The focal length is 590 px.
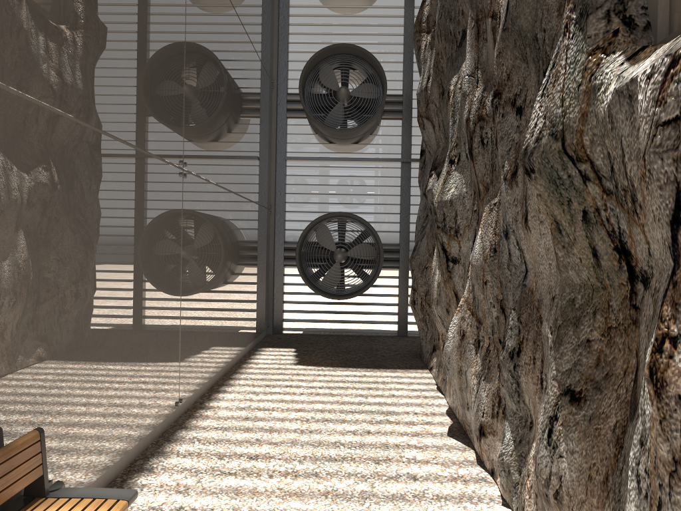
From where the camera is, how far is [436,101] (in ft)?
26.9

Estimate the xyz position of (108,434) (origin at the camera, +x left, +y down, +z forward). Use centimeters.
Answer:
(167, 129, 425)

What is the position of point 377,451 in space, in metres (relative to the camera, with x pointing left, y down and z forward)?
(-0.32, 1.71, 5.15)

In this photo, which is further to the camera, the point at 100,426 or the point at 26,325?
the point at 100,426

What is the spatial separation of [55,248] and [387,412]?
4045 mm

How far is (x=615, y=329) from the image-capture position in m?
2.71

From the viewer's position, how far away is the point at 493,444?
4626 mm

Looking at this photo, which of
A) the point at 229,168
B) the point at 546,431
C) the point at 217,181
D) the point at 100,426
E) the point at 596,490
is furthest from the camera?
the point at 229,168

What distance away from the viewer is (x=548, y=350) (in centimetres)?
334

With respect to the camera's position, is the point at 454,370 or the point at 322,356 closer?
the point at 454,370

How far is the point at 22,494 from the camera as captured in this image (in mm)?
3149

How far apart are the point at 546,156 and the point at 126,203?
311cm

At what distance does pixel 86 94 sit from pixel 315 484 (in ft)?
10.4

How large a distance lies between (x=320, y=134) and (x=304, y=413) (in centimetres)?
676

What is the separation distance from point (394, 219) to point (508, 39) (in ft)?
26.6

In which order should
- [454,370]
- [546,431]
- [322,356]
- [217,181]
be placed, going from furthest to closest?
[322,356] > [217,181] > [454,370] > [546,431]

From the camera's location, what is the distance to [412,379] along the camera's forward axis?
317 inches

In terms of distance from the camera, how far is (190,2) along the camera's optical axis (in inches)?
239

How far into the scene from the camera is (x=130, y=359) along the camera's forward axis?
182 inches

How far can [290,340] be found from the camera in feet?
36.7

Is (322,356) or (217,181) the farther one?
(322,356)

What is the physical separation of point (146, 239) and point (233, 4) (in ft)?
15.1

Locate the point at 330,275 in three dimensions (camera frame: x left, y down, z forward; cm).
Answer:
(20, 39, 1123)
